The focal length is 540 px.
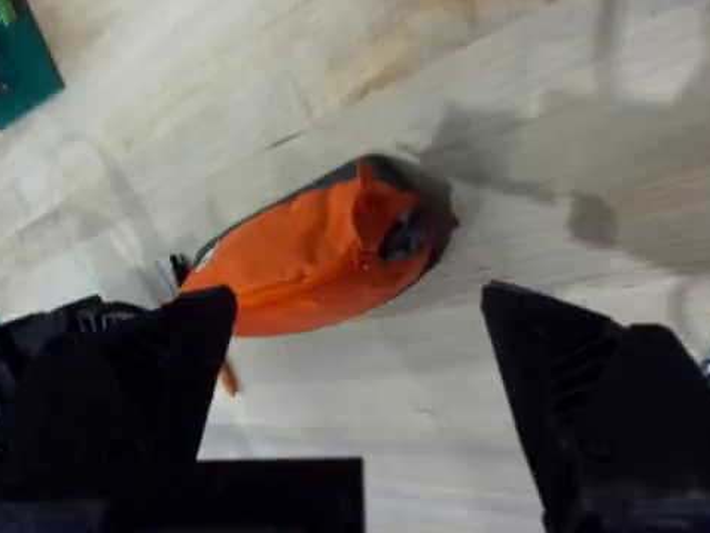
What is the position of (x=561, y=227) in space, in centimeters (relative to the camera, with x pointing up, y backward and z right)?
(2.0, -27.4, 10.4)

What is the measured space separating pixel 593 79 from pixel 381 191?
108 millimetres

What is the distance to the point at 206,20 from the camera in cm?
35.3

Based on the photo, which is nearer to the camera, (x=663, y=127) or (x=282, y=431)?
(x=663, y=127)

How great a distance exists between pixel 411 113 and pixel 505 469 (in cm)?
23.8

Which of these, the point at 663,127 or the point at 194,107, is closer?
the point at 663,127

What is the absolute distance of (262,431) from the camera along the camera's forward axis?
52.0 centimetres

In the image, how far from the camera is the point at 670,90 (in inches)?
8.84

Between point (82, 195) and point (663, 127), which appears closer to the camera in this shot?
point (663, 127)

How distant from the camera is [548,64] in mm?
247

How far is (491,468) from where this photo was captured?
1.211ft

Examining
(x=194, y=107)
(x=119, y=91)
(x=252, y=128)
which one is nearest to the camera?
(x=252, y=128)

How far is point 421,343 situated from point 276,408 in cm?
19.0

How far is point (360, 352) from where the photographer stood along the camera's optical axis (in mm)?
396

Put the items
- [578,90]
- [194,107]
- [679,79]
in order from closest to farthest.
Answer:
1. [679,79]
2. [578,90]
3. [194,107]

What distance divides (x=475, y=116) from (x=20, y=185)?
0.543m

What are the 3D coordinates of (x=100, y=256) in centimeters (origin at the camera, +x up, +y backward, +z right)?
(1.0, -56.1, -26.3)

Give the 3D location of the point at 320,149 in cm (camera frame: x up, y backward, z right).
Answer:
(7.4, -34.1, -2.2)

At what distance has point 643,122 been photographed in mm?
235

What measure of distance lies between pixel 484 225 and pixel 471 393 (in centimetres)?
11.8

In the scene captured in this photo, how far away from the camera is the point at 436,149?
0.296 metres

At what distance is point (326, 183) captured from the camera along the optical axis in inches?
13.15

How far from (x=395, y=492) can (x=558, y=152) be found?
11.98 inches
